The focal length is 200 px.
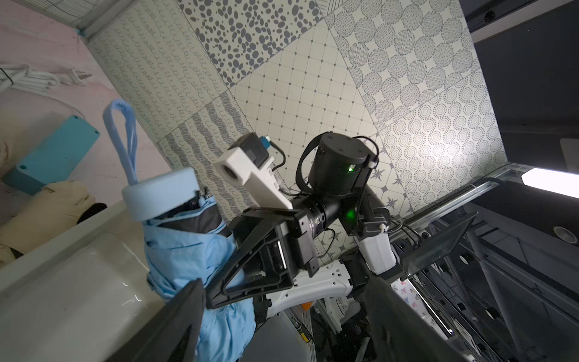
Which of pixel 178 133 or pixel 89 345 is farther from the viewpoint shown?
pixel 178 133

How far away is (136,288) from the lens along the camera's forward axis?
345 millimetres

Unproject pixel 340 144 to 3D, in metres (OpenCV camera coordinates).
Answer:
(0.067, -0.036, 0.247)

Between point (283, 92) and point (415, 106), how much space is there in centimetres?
41.1

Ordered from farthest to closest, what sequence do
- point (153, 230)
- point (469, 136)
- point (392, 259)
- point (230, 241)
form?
point (469, 136) → point (392, 259) → point (230, 241) → point (153, 230)

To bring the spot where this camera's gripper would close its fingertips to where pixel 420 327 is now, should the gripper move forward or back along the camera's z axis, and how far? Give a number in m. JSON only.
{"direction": "back", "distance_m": 0.030}

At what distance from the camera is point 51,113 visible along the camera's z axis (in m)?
0.373

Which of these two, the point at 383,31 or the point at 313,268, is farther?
the point at 383,31

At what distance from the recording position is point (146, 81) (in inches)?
25.12

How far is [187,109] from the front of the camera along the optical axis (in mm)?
652

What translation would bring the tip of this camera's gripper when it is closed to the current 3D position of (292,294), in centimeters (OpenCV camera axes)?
(1.6, 17.3, 31.6)

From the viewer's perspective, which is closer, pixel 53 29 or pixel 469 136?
pixel 53 29

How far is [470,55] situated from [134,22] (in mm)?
995

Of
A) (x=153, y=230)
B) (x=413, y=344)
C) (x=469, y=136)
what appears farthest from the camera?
(x=469, y=136)

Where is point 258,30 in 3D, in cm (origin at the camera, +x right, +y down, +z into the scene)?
(-7.7, -40.2, 59.7)

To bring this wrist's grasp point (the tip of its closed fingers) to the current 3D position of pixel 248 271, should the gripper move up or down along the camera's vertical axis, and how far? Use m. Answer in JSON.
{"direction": "down", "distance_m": 0.039}

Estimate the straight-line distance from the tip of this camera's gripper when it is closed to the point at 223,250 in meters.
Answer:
0.102

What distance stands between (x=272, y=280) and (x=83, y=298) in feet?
0.953

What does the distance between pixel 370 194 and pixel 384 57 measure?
492 millimetres

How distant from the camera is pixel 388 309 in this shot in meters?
0.078

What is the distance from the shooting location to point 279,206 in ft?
0.758

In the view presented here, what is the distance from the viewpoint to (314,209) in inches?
10.15

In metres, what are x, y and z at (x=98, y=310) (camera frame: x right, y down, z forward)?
(-0.268, 0.181, 0.291)

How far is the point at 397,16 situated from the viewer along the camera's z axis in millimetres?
576

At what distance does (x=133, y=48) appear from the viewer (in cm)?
61.8

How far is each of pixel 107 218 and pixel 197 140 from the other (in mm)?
488

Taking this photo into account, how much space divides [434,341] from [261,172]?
17.4 cm
